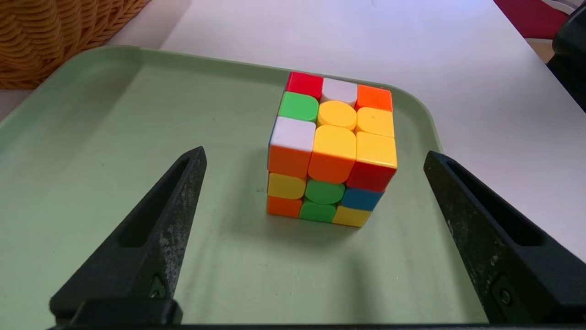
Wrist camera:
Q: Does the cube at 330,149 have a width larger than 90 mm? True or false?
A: false
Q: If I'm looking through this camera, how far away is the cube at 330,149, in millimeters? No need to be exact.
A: 126
